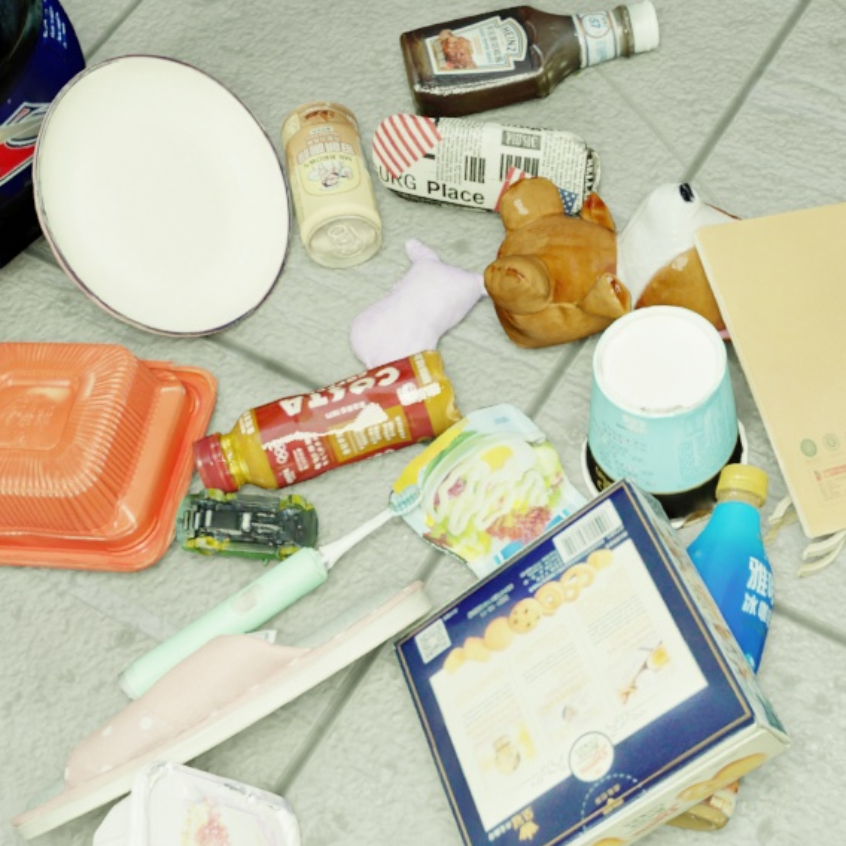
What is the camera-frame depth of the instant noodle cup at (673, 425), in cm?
85.4
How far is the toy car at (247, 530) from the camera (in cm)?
89.2
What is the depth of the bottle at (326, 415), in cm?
90.9
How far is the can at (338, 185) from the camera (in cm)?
100.0
